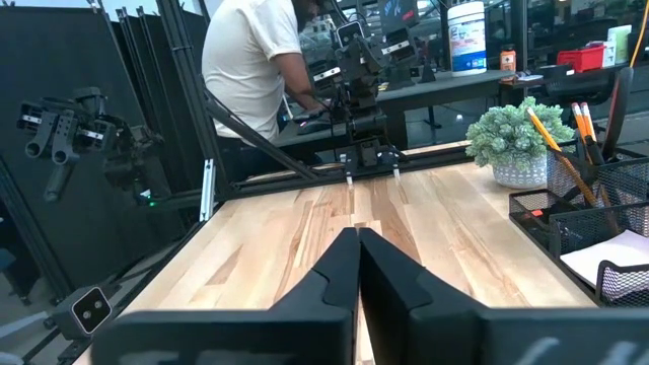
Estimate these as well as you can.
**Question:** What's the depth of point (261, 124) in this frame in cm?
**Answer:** 120.5 centimeters, roughly.

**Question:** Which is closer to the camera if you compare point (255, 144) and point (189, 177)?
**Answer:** Point (255, 144) is nearer.

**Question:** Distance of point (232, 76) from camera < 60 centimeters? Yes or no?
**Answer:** no

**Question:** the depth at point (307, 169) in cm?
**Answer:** Close to 77.0 centimeters.

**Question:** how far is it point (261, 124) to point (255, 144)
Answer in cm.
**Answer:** It comes to 49.0 centimeters.

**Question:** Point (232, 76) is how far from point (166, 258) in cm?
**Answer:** That's roughly 75.3 centimeters.

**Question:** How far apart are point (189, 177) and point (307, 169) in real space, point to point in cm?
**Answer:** roughly 224.4 centimeters

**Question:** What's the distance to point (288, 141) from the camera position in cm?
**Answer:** 107.2 centimeters from the camera.

